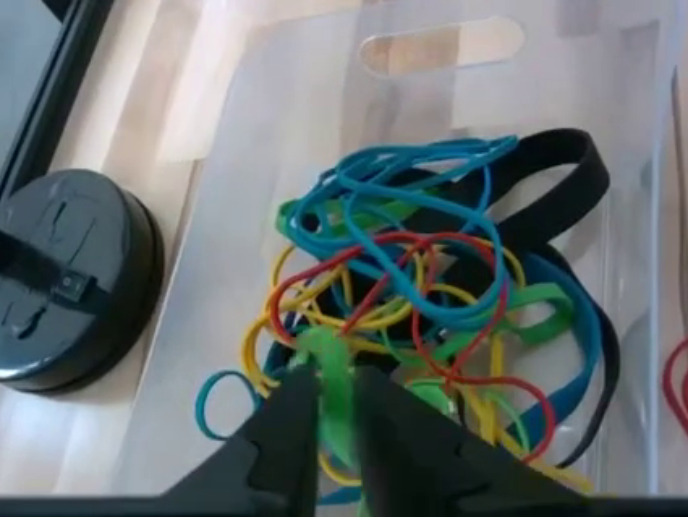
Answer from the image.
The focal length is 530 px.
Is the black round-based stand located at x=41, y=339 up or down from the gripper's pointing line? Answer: down
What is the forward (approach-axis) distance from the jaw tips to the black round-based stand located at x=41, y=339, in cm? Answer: 14.0
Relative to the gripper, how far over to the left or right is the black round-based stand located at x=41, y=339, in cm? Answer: 13.3 to the left
